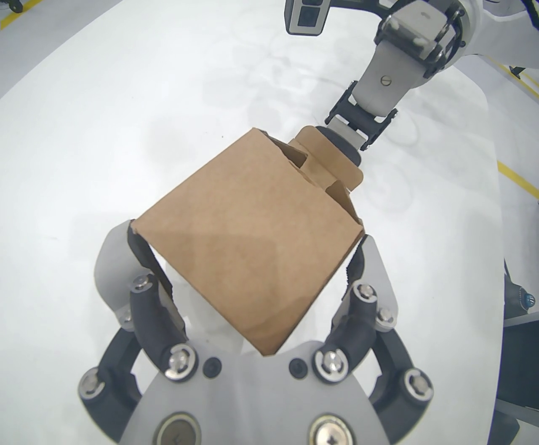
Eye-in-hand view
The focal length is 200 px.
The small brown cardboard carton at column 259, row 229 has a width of 8.6 cm.
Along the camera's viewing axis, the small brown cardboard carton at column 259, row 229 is 9.6 cm out.
